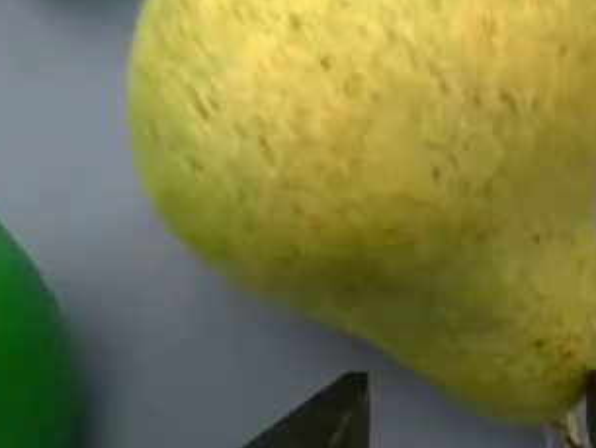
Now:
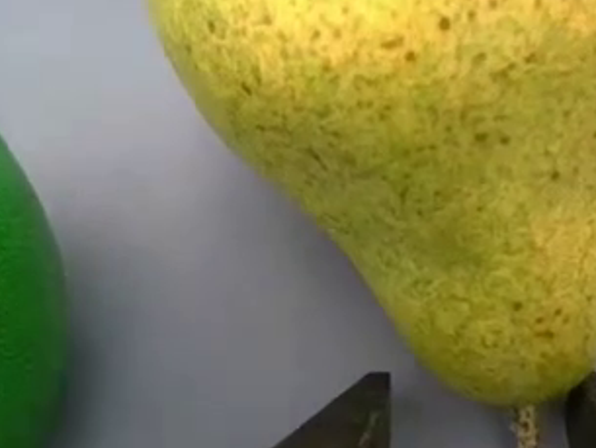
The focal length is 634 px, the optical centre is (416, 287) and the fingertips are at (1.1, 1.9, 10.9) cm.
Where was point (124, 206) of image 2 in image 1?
[115, 269]
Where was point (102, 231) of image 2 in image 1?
[98, 292]
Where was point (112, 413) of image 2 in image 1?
[121, 440]
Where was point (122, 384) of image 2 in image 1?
[128, 415]
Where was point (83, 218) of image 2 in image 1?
[81, 284]
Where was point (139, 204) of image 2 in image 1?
[128, 266]
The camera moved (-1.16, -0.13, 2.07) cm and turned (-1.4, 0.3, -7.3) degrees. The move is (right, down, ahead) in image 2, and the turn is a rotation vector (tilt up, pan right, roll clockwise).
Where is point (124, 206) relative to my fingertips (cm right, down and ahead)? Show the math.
Same point in image 1: (115, 269)
Lens distortion: small, but there's too little parallax to triangulate reliably
Depth by eye ≈ 12.4 cm
Right of the camera = (x − centre x) × depth ÷ focal length = (124 − 416) × 12.4 ÷ 634 = -5.7 cm
Down from the camera = (y − centre y) × depth ÷ focal length = (206 − 287) × 12.4 ÷ 634 = -1.6 cm
From the fingertips = (right, down, depth) − fingertips = (-5.7, -1.6, 12.4) − (1.1, 1.9, 10.9) = (-6.8, -3.5, 1.5) cm
If I closed now, would that point be between the fingertips? no
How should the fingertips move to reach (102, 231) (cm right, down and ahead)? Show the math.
Same point in image 1: (98, 292)
Lens distortion: small
Without the rotation = (98, 292) rotated by (1.4, -0.3, 7.3) degrees = (96, 236)
Shift in x = 96 − 102 = -6 px, too small to triangulate
Depth by eye ≈ 12.2 cm
Right of the camera = (x − centre x) × depth ÷ focal length = (102 − 416) × 12.2 ÷ 634 = -6.0 cm
Down from the camera = (y − centre y) × depth ÷ focal length = (231 − 287) × 12.2 ÷ 634 = -1.1 cm
From the fingertips = (right, down, depth) − fingertips = (-6.0, -1.1, 12.2) − (1.1, 1.9, 10.9) = (-7.1, -3.0, 1.3) cm
If I closed now, would that point be between the fingertips? no
